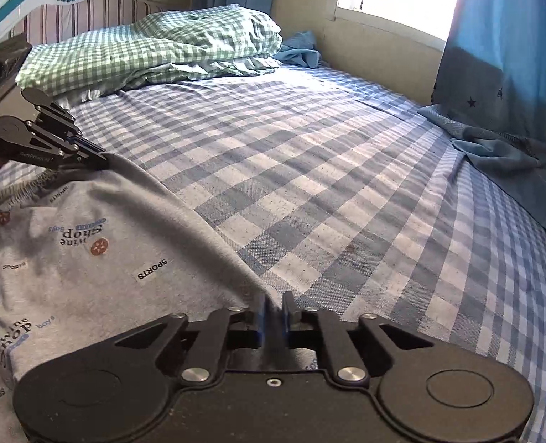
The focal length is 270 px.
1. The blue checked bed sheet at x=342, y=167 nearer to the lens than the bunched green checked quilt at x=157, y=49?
yes
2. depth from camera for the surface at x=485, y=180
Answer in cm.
41.8 centimeters
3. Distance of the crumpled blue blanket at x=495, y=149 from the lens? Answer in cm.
46.5 centimeters
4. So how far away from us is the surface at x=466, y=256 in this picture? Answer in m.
0.241 meters
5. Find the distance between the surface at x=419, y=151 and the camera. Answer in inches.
17.1 inches
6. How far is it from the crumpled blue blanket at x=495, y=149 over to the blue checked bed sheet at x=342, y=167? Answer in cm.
49.1 centimeters
